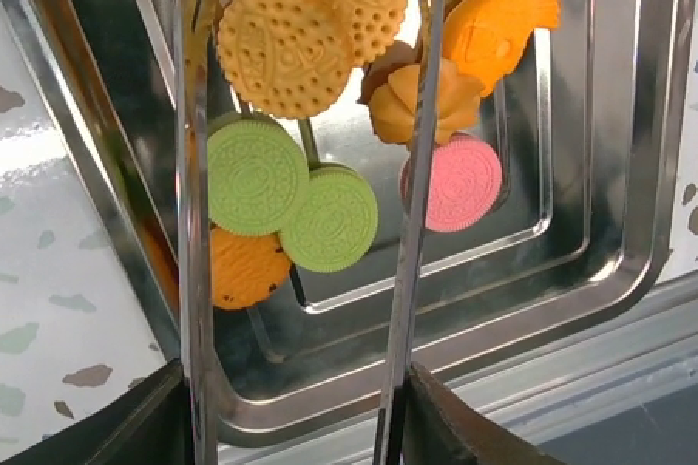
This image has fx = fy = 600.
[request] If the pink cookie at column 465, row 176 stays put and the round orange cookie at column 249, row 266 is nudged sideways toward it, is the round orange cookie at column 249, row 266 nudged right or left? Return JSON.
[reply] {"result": "right"}
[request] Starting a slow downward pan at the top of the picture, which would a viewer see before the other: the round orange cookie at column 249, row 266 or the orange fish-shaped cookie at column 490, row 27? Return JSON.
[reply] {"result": "the orange fish-shaped cookie"}
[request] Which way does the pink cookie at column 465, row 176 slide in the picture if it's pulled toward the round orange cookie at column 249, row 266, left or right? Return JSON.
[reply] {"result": "left"}
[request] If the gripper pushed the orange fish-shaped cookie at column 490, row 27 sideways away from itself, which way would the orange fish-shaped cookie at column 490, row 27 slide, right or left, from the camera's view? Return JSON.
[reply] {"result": "right"}
